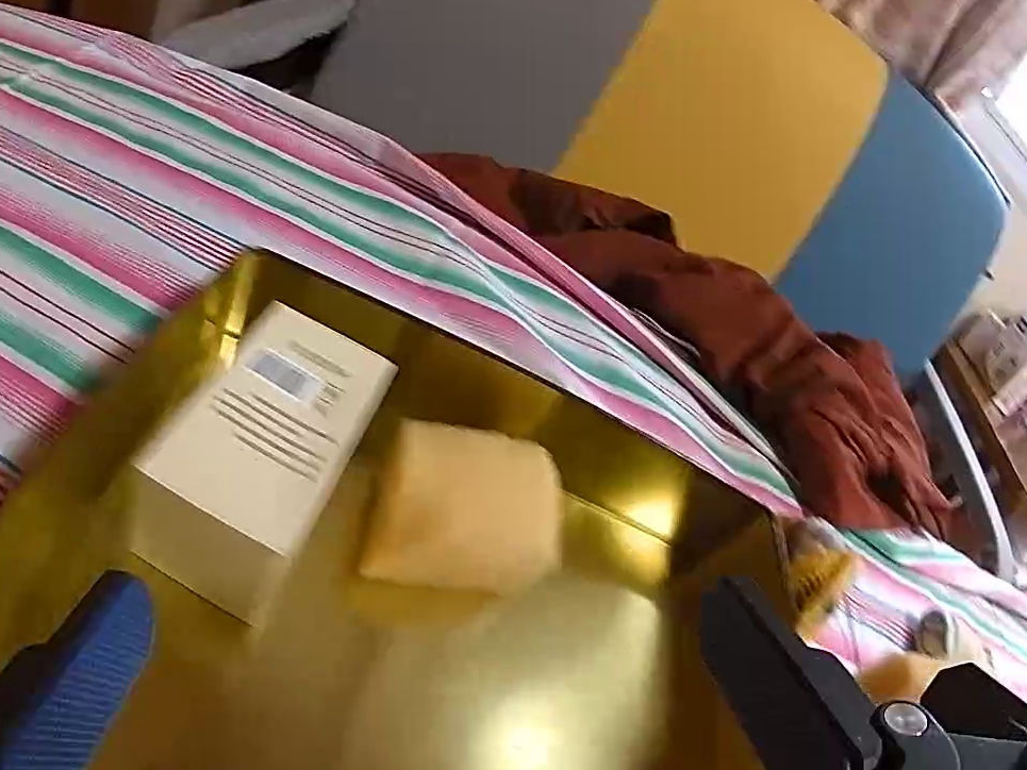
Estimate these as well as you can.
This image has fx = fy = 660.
1. Is the pixel column number of the white box at (269, 458) higher than that of the image's centre column?
no
2. Sweeping sideways from the photo's centre, which direction gets you to the edge without ever passing the dark red cloth at (747, 300), left or right?
left
3. A hand reaching in from which edge of the photo is less likely to knock the white box at (269, 458), right or left?
right
4. If the arm reached for the image centre instead of the dark red cloth at (747, 300), which way would it be off from the dark red cloth at (747, 300), left or right?
left
